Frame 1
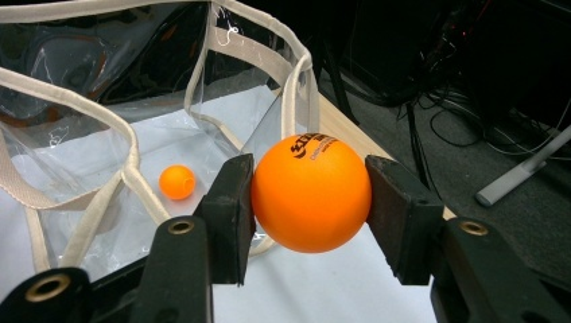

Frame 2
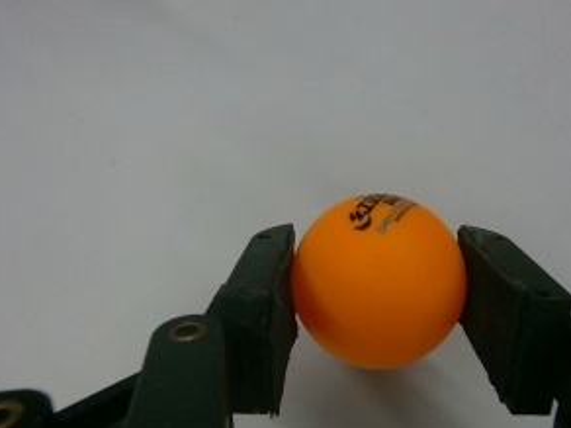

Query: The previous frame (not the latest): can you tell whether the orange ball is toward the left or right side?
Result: left
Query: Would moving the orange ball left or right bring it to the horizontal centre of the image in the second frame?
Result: left
